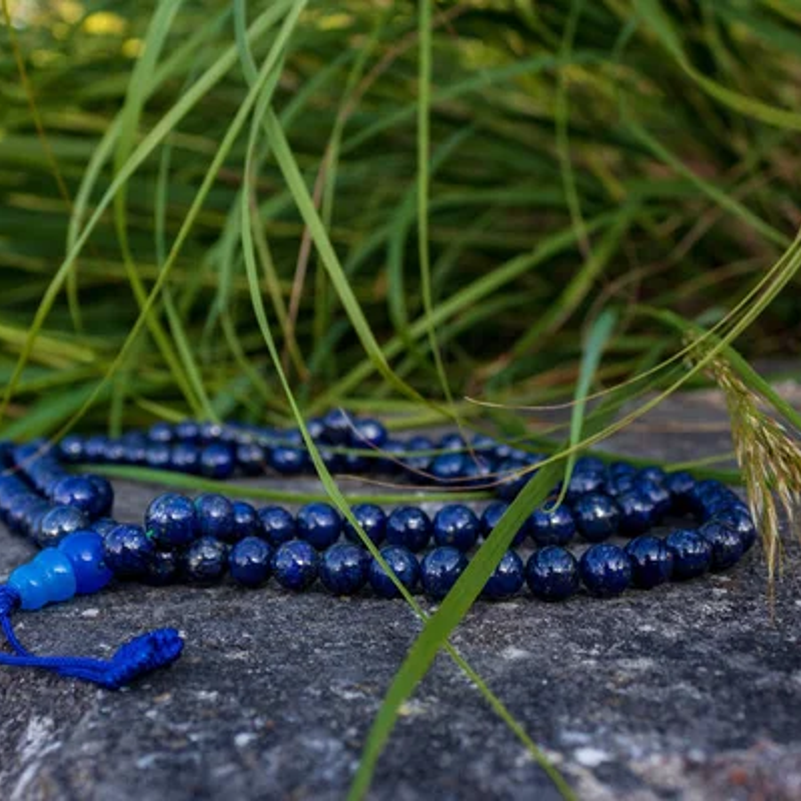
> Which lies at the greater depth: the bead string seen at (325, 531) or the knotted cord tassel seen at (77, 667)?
The bead string is farther.
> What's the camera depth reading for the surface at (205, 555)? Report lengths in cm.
I'd say 28.3 cm.
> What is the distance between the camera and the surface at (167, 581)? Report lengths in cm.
The depth is 28.6 cm.
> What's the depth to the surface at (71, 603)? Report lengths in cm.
It's about 27.9 cm away.
